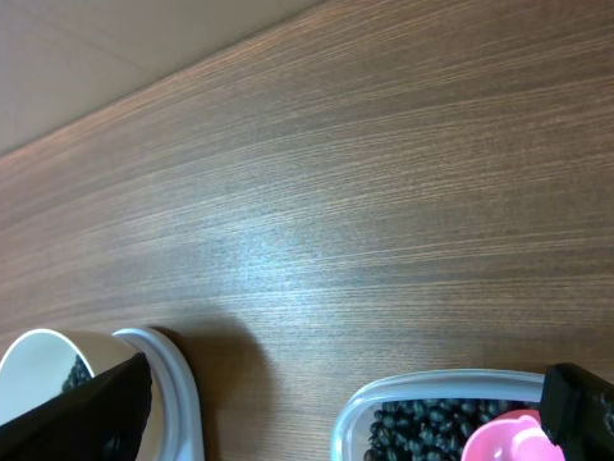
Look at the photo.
Side of the pink scoop with respect to the end effector: left or right? Reply in plain English.
The pink scoop is positioned to the gripper's right.
What's the forward offset of the pink scoop from the fingertips along the tool axis? Reply in plain English.
In the gripper's forward direction, the gap from the tips to the pink scoop measures 0.079m.
Is the white bowl at x=40, y=357 at a distance of less than 0.75m from the tips of the gripper fingers? Write 1 for yes and 0 for no.
1
For the pink scoop, give the up-or-down offset from the gripper's boresight in the wrist image. Reply in plain English.
Viewed through the wrist-mounted camera, the pink scoop is displaced vertically from the gripper's boresight by 0.119m down.
